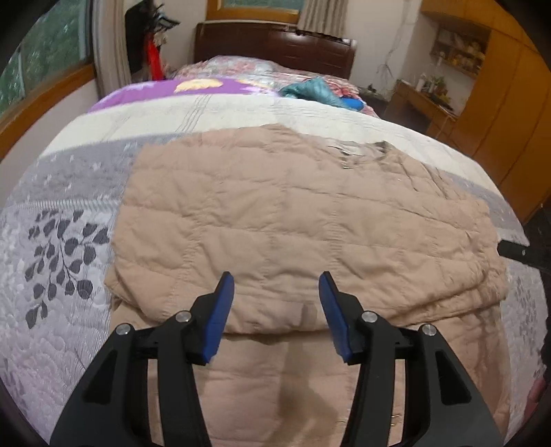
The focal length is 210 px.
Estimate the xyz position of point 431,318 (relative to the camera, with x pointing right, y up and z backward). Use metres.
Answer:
(0.144, -0.086, -0.145)

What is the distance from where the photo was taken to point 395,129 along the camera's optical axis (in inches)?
16.62

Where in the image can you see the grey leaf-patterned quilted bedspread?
(58,261)

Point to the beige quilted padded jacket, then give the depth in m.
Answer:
[296,220], 0.182 m

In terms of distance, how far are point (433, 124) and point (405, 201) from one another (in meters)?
2.30

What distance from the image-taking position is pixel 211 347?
6.8 centimetres

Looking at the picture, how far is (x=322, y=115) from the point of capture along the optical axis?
385 mm

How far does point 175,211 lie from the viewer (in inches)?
6.59

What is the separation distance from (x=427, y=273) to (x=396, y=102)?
2.97 metres

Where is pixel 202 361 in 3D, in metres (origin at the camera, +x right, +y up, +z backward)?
(-0.026, -0.048, -0.060)

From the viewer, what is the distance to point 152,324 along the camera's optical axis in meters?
0.12

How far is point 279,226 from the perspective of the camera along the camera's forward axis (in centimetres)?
17.6

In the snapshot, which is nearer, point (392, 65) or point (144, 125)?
point (144, 125)

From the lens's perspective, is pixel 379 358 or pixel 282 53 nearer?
pixel 379 358

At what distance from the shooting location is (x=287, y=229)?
174mm

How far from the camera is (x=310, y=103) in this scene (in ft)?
1.38

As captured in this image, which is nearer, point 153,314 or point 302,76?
point 153,314

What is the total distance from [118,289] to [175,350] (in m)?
0.11

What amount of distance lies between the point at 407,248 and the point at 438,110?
238.2cm
